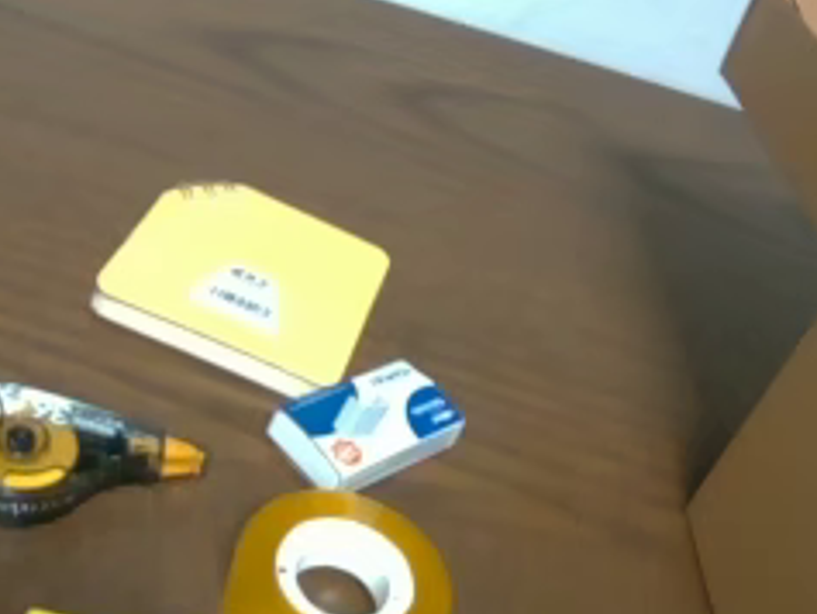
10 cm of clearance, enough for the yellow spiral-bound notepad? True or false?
True.
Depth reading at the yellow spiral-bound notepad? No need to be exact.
36 cm.
